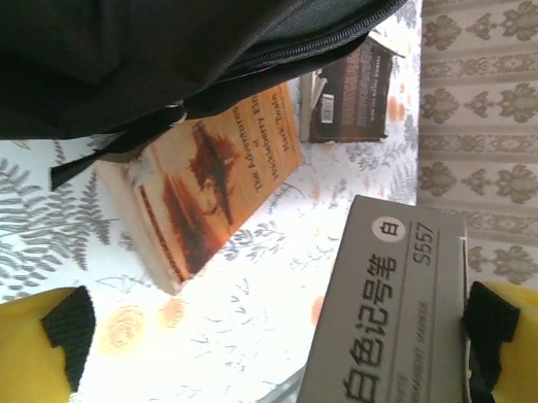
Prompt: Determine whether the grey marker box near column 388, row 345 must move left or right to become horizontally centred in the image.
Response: left

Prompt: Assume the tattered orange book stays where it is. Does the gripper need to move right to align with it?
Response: no

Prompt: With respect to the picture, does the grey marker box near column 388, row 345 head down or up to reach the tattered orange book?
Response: up

